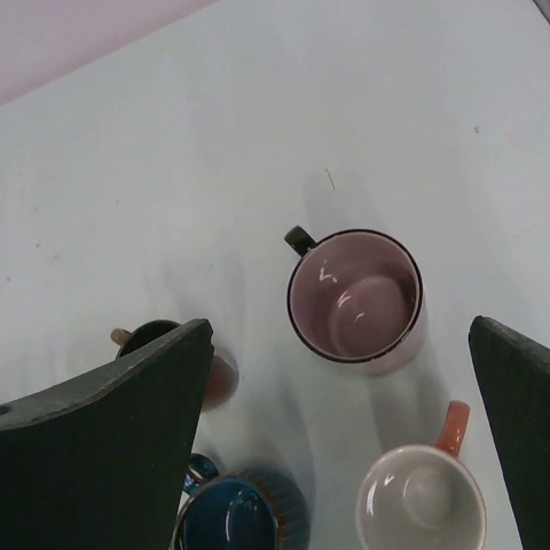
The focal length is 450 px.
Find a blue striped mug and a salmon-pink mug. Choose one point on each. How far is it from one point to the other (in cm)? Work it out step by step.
Blue striped mug: at (252, 509), depth ≈ 31.5 cm
Salmon-pink mug: at (356, 312), depth ≈ 36.3 cm
Difference in the image plane ≈ 15.5 cm
Depth difference = 36.3 - 31.5 = 4.8 cm
Straight-line distance = √(difference in the image plane² + depth difference²) = √(15.5² + 4.8²) = 16.2 cm
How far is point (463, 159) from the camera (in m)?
0.393
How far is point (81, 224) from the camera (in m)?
0.483
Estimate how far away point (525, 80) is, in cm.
40.7
